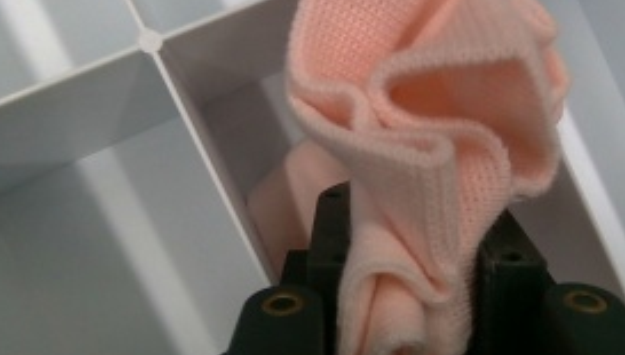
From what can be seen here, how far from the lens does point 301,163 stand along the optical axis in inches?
3.92

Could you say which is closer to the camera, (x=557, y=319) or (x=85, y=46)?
(x=557, y=319)

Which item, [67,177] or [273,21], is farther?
[67,177]

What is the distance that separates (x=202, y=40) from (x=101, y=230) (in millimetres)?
64

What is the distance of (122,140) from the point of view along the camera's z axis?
0.13 m

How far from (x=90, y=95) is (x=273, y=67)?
4.8 cm

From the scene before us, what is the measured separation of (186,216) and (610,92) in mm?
130

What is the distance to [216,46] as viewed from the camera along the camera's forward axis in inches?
3.94

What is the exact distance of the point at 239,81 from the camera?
0.13m

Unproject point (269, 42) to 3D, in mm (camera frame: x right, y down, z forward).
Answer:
(-9, -29, 110)

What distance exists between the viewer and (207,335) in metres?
0.13

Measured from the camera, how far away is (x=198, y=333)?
13.3 centimetres

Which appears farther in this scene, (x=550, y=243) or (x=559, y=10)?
(x=559, y=10)

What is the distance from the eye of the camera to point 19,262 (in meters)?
0.13

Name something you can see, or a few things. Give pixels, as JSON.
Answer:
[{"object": "bunched pink knitted cloth", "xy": [429, 131]}]

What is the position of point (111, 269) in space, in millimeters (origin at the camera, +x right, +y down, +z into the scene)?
(-51, 23, 132)

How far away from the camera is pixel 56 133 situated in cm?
10.9

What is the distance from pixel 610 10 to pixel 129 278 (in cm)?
15.2
